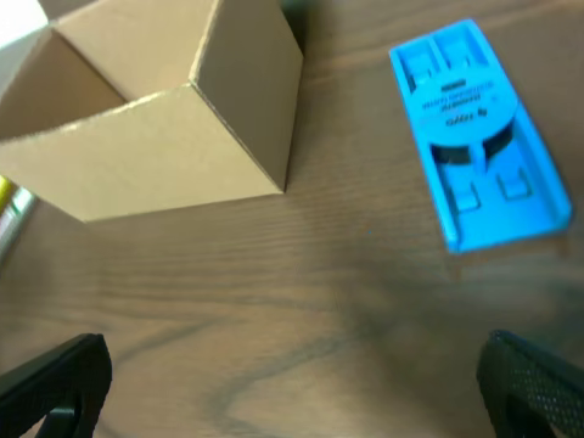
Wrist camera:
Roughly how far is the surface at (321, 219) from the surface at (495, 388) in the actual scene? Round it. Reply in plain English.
Roughly 6 inches in a straight line.
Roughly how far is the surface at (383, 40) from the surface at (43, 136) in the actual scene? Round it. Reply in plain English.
Roughly 9 inches in a straight line.
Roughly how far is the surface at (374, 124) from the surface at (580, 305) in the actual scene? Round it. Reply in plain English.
Roughly 6 inches in a straight line.
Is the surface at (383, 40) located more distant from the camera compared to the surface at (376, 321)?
Yes
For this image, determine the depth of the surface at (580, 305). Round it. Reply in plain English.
Somewhere near 6 inches.
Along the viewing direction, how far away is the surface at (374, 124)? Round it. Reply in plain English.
10 inches.
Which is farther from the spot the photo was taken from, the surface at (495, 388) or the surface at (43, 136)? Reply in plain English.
The surface at (43, 136) is deeper.
